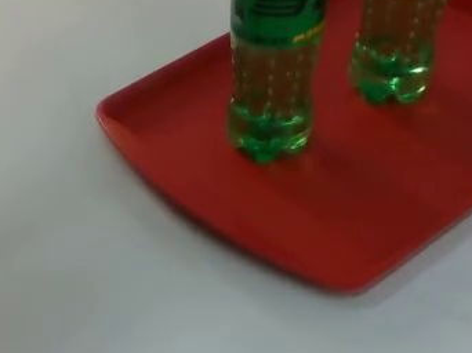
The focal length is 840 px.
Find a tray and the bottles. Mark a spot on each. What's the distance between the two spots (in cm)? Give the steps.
Tray: pixel (374, 202), depth ≈ 57.0 cm
Bottles: pixel (273, 62), depth ≈ 54.5 cm
Difference across the image ≈ 11.3 cm
Depth difference = 57.0 − 54.5 = 2.5 cm
Distance = √(difference across the image² + depth difference²) = √(11.3² + 2.5²) = 11.6 cm
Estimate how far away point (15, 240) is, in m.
0.564
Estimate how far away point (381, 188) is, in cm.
57.9
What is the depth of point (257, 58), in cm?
54.5
